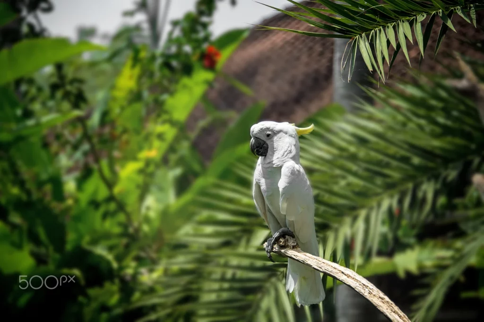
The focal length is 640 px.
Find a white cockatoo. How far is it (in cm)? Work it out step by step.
Pixel: (286, 201)
Edge pixels: (269, 121), (308, 304)
Size in pixels = √((308 − 269)² + (304 − 121)²) = 187 px
Actual size ≈ 45.0 cm
Distance = focal length × actual size / size in pixels = 640 × 45.0 / 187 = 154.0 cm
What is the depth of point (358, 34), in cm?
152.2
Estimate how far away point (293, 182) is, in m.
1.517
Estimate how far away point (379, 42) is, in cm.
151.9
